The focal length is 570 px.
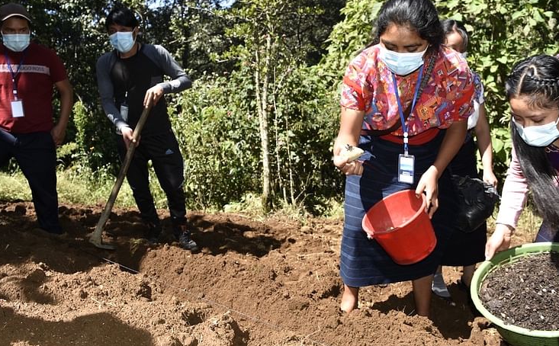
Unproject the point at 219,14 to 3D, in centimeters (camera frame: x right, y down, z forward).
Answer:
(-58, -152, 552)

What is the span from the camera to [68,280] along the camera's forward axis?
10.8 feet

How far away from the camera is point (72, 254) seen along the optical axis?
394cm

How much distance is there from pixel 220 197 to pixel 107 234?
5.92ft

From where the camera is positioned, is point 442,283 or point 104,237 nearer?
point 442,283

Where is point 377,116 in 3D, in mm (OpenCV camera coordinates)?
(457, -262, 2690)

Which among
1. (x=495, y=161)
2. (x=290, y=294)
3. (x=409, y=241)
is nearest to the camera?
(x=409, y=241)

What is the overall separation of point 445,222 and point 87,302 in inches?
76.3

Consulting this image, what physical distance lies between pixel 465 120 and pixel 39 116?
3024mm

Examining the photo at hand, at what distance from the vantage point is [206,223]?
5167mm

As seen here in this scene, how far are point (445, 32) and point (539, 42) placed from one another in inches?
95.9

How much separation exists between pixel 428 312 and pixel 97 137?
320 inches

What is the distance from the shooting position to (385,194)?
9.27ft

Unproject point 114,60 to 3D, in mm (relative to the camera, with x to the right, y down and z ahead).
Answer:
(-1154, -788, 4029)

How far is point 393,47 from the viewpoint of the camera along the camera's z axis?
8.26 feet

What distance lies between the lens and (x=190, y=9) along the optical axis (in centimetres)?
1305

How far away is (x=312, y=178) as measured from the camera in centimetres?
608

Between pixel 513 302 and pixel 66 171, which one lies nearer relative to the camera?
pixel 513 302

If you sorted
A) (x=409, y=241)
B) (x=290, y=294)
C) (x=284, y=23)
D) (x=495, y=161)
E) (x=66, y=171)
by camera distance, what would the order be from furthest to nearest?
1. (x=66, y=171)
2. (x=284, y=23)
3. (x=495, y=161)
4. (x=290, y=294)
5. (x=409, y=241)

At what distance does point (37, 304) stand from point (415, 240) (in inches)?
76.7

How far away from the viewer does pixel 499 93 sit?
5.06 meters

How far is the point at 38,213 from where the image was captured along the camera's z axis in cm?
442
